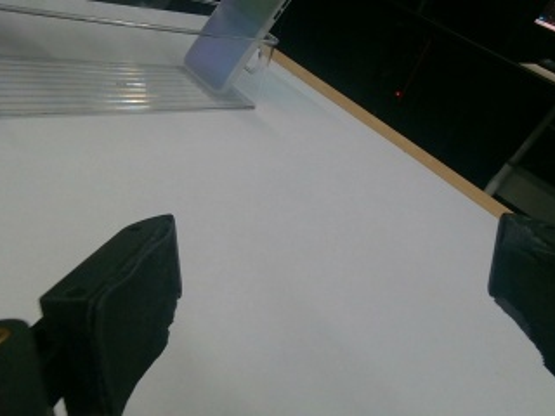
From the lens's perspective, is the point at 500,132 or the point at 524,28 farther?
the point at 500,132

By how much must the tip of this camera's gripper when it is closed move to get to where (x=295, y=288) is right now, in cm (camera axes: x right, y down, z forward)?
(-0.5, 4.2, 11.6)

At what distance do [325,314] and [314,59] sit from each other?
5.433 ft

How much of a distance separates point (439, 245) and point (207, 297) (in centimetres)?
20.7

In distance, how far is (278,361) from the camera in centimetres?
18.8

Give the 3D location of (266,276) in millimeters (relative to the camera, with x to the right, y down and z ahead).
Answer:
(-6, 41, 228)

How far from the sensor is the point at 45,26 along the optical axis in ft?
0.975

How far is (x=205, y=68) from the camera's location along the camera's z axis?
0.398 meters

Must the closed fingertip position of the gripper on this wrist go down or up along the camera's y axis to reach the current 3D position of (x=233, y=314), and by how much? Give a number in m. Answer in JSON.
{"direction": "down", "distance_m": 0.050}

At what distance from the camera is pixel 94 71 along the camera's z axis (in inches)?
13.78

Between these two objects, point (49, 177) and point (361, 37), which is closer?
point (49, 177)

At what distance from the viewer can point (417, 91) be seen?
1.821m

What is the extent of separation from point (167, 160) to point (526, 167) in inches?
64.92

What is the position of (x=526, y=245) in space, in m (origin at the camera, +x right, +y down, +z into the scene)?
(0.054, 0.008, 0.078)

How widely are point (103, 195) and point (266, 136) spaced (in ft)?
0.561

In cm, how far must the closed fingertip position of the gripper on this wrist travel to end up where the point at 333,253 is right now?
15.6

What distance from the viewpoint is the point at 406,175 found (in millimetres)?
398

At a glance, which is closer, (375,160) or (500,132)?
(375,160)

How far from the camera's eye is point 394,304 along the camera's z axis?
24.3cm

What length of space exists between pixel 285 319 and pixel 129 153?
16.6 centimetres

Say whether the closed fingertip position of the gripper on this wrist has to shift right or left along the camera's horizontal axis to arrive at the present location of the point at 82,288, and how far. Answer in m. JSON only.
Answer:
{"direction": "left", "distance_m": 0.048}

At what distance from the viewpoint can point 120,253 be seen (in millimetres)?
75

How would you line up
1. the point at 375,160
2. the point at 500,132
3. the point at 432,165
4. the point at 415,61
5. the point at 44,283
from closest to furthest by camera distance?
the point at 44,283 → the point at 375,160 → the point at 432,165 → the point at 500,132 → the point at 415,61

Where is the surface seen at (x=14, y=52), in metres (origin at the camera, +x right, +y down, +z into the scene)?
(-0.211, -0.126, 0.318)

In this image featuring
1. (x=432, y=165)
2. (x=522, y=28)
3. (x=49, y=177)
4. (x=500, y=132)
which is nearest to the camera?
(x=49, y=177)

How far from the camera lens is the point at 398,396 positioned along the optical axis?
19.2 centimetres

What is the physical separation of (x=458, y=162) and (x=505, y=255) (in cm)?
178.3
